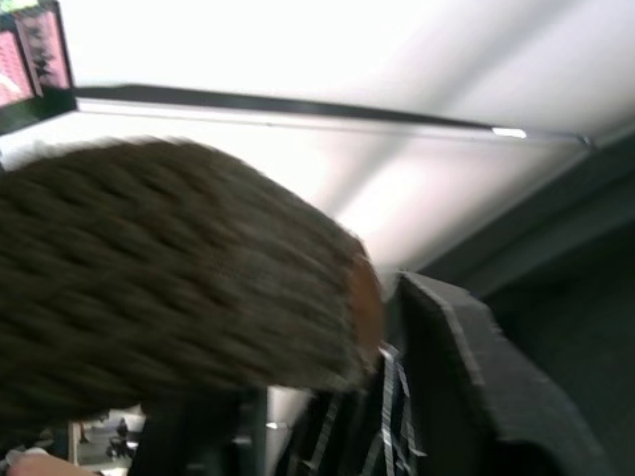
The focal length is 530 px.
What's the depth to the woven strap at pixel (x=122, y=279)?
(A) 6 centimetres
(B) 4 centimetres

(A)

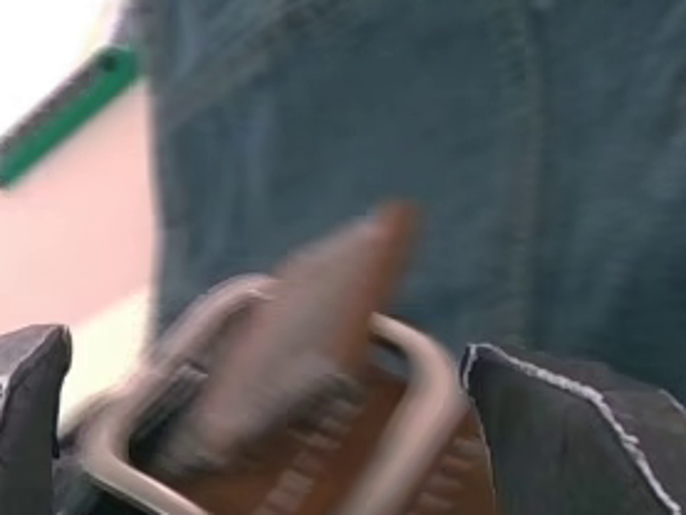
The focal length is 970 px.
What's the depth to point (x=459, y=273)?
(A) 24 centimetres
(B) 6 centimetres
(C) 3 centimetres
(D) 12 centimetres

(A)

